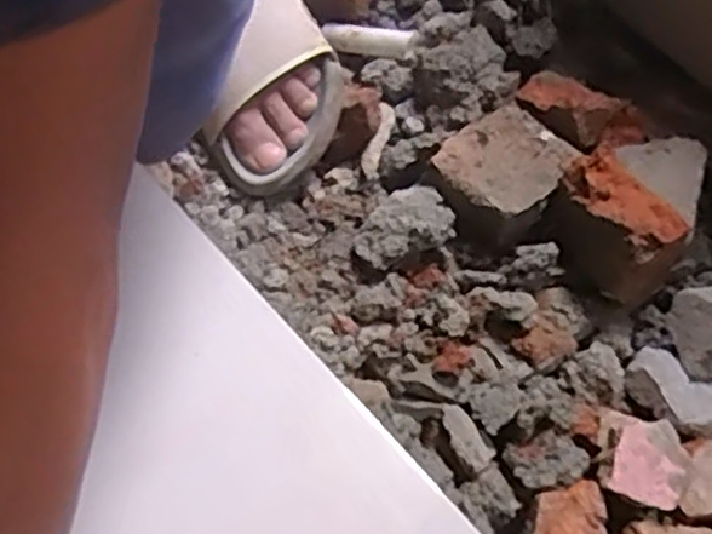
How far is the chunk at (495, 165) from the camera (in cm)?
56.0
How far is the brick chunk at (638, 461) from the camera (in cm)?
47.1
